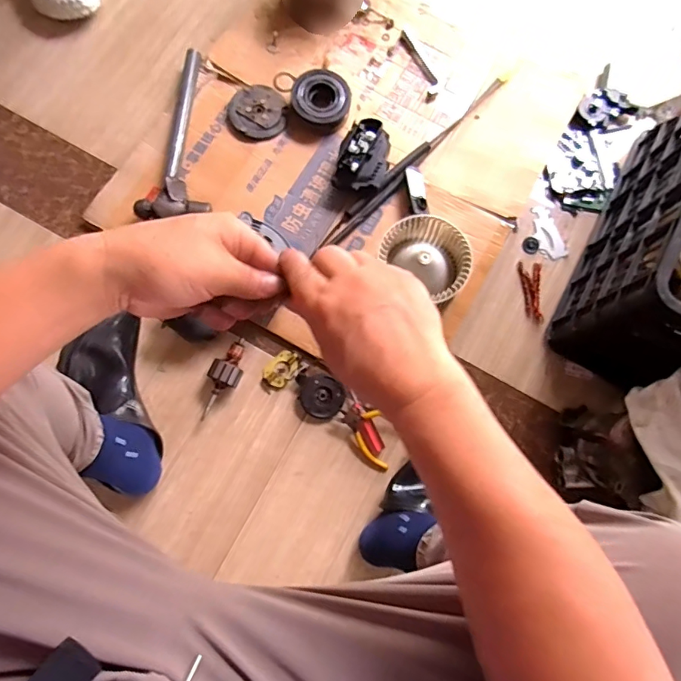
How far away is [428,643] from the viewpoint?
1.137 ft

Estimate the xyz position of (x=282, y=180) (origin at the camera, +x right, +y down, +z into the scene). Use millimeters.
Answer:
(-103, -282, 845)

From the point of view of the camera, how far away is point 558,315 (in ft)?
2.690

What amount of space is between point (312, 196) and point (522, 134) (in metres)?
0.398

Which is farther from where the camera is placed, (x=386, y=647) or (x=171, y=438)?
(x=171, y=438)

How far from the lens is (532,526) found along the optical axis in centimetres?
26.4

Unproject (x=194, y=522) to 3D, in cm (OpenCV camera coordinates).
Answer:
(-22.1, 27.6, 72.6)

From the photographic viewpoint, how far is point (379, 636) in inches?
14.01

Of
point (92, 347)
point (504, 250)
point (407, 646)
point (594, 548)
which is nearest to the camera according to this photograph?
point (594, 548)

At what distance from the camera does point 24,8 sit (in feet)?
3.021

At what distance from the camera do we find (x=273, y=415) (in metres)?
0.764

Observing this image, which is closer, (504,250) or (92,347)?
(92,347)

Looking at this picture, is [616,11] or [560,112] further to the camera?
[616,11]

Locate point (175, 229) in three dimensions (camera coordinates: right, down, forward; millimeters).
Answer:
(-104, -70, 301)

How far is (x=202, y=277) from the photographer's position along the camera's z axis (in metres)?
0.304

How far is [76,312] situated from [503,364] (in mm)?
681

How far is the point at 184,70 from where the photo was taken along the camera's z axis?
864 mm

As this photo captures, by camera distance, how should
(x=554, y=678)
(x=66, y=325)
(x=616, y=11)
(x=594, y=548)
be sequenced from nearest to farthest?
(x=554, y=678)
(x=594, y=548)
(x=66, y=325)
(x=616, y=11)

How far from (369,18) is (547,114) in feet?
1.273

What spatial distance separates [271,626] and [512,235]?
2.389 feet

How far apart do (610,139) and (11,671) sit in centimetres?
111.8

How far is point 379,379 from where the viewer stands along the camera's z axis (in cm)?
29.3

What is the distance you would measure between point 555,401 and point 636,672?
606 millimetres
